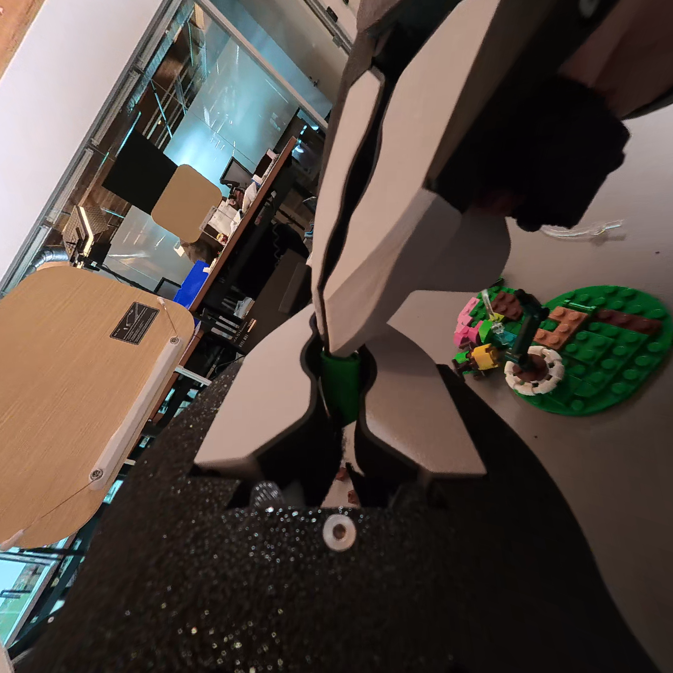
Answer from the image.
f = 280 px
Between pixel (417, 284) and pixel (235, 247), the one lying at greater depth is pixel (235, 247).
The picture puts pixel (514, 168) at a depth of 3 inches.
Relative to the camera, pixel (48, 516) sits at a depth of 12 inches.
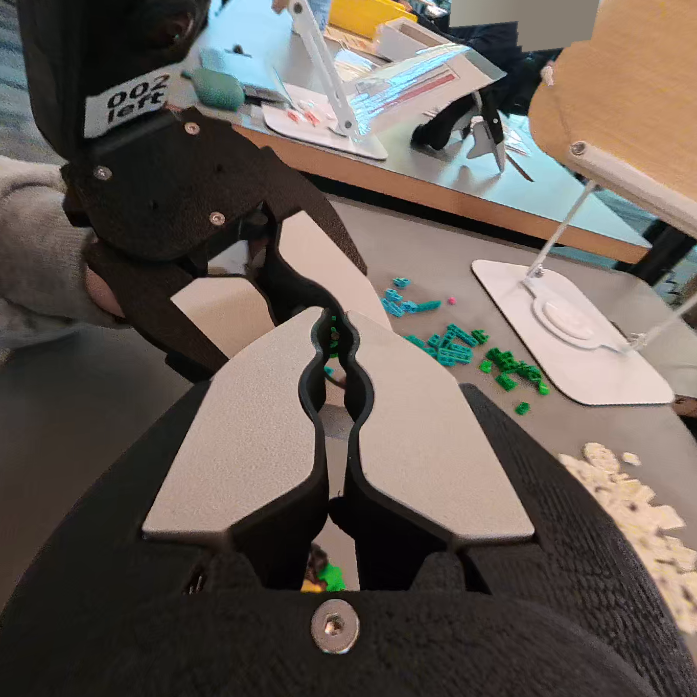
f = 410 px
Between pixel (204, 288) and pixel (361, 84), the one lying at greater depth is pixel (361, 84).
The picture puts pixel (599, 82) at a depth of 15 inches.
Relative to the camera, pixel (288, 59) sits at a depth of 31 inches.
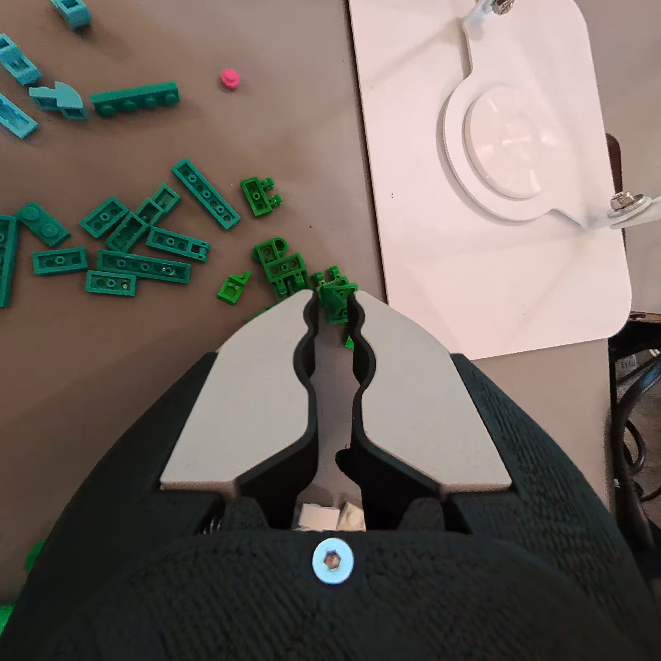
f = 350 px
Between pixel (473, 191) and pixel (36, 55), the one lying at greater depth is pixel (473, 191).
The picture puts pixel (194, 265) at a depth of 6 inches.
Relative to the camera, pixel (403, 308) sits at a depth of 7 inches.
